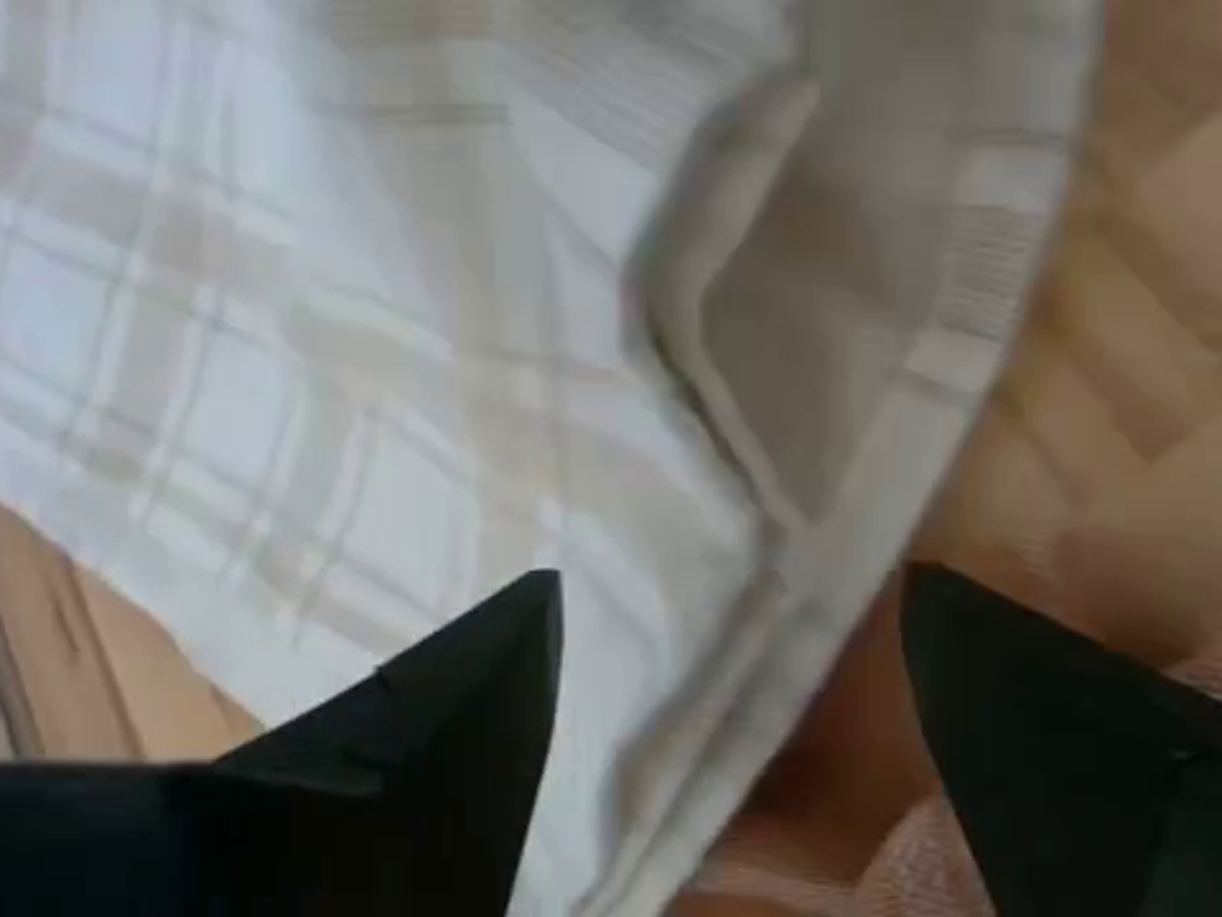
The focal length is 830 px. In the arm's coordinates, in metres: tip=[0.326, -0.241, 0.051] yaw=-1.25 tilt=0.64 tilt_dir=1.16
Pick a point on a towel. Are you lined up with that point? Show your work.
Towel: at (719, 383)
Spot straight below the gripper: (845, 585)
Error right in the image ≈ -0.020 m
Error up in the image ≈ 0.037 m
Image right, in the arm's axes = (cos(yaw), sin(yaw)) = (cos(-1.25), sin(-1.25)) = (0.315, -0.949)
Image up, in the arm's axes = (-sin(yaw), cos(yaw)) = (0.949, 0.315)
Move = error right * image right + error up * image up = -0.020 * (0.315, -0.949) + 0.037 * (0.949, 0.315) = (0.029, 0.031) m
Goal = tip + move = (0.326, -0.241) + (0.029, 0.031) = (0.355, -0.210) m
Length of the move = sqrt(0.029^2 + 0.031^2) = 0.042 m
Lined up (within 0.02 m)? 0.042 >= 0.02, so no
